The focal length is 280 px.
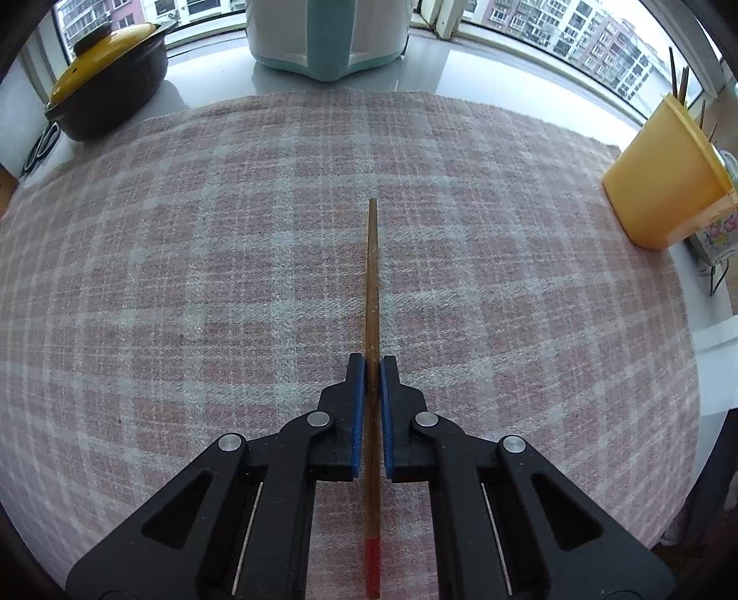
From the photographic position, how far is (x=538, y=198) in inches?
7.17

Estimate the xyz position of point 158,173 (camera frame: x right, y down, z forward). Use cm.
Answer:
(-15.1, -8.4, 14.9)

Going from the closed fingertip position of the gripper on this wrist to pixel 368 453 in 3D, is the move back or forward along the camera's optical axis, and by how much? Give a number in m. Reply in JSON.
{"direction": "back", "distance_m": 0.021}

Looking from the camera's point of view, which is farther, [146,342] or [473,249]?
[473,249]

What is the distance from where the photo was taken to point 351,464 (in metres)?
0.06

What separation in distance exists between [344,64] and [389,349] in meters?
0.20

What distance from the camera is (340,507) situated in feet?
0.34

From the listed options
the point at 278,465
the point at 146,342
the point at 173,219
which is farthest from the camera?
the point at 173,219

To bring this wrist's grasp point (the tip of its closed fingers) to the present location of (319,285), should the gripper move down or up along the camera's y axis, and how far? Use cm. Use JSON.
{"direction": "up", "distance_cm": 3.8}

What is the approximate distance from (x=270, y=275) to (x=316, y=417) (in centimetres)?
8.3

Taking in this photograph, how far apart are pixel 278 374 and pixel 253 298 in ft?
0.13

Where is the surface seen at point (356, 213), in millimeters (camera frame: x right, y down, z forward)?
(-7, -44, 155)

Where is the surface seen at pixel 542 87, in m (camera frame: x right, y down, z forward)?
(0.256, -0.303, 0.282)

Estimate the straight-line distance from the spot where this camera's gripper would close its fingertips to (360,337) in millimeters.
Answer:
14

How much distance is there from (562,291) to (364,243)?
133mm

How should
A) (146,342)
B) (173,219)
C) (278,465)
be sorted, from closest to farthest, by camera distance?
(278,465), (146,342), (173,219)

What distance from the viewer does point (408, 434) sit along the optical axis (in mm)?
74

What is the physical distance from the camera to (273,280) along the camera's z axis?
0.14 m

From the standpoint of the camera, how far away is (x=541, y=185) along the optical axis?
0.19m

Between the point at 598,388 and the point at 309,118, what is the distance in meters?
0.28

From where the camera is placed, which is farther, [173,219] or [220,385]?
[173,219]

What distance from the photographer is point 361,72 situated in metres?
0.21

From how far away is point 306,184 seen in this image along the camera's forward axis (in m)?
0.16

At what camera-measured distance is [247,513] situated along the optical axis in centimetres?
5.2

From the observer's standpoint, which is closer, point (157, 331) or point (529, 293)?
point (157, 331)

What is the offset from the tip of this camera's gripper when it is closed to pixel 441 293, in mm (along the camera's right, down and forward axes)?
(38, -34, 15)

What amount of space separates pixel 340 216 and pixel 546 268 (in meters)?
0.14
